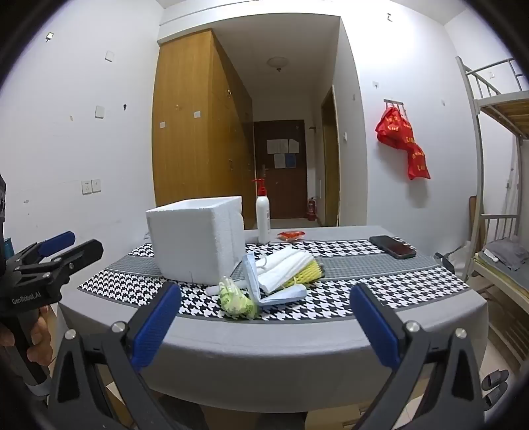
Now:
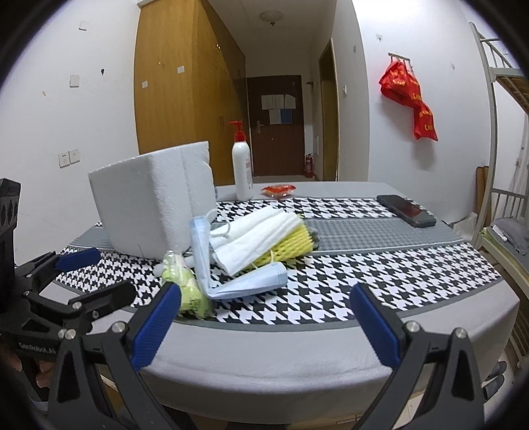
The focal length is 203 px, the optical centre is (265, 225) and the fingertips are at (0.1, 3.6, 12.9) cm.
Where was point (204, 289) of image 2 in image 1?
[256, 299]
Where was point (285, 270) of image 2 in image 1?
[305, 288]
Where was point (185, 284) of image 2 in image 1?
[241, 296]
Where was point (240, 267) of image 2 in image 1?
[275, 287]
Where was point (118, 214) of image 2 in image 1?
[174, 248]
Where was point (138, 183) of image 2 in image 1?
[199, 227]
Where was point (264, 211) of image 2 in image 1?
[285, 251]
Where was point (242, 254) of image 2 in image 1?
[276, 279]
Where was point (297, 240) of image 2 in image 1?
[311, 270]
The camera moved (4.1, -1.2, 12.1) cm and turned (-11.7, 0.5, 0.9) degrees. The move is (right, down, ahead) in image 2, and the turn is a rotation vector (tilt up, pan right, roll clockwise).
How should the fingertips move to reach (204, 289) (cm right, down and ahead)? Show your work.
Same point in image 1: (256, 299)
Lens distortion: too large to triangulate
Depth ~ 17.3 cm
Right of the camera ~ -5.5 cm
Down from the camera ~ 5.8 cm
Offset = (right, down, depth) - fingertips = (-5.5, 5.8, 17.3) - (0.1, 3.6, 12.9) = (-5.6, 2.2, 4.4) cm
Between the fingers? no
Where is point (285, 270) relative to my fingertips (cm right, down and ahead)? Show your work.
Same point in image 1: (305, 288)
Lens distortion: too large to triangulate
Depth ~ 20.3 cm
Right of the camera = (x - centre x) * depth / focal length = (285 - 265) * 20.3 / 203 = 2.0 cm
Down from the camera = (y - centre y) * depth / focal length = (270 - 225) * 20.3 / 203 = 4.5 cm
Offset = (right, down, depth) - fingertips = (2.0, 4.5, 20.3) - (0.1, 3.6, 12.9) = (1.9, 0.9, 7.4) cm
Between the fingers? no
